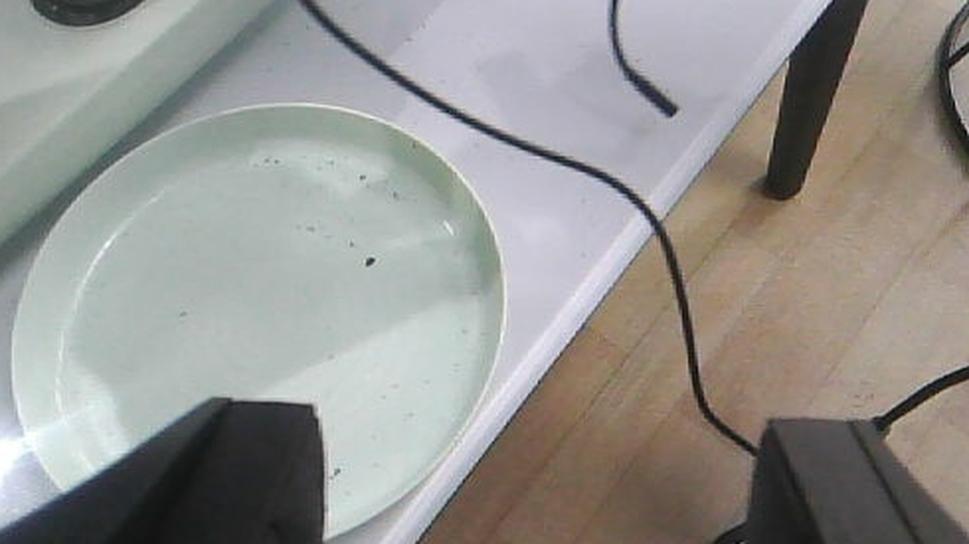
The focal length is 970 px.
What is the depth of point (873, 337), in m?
1.198
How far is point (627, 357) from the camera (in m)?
1.195
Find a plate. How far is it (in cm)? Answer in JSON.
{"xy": [281, 250], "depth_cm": 39.8}
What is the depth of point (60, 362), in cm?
37.4
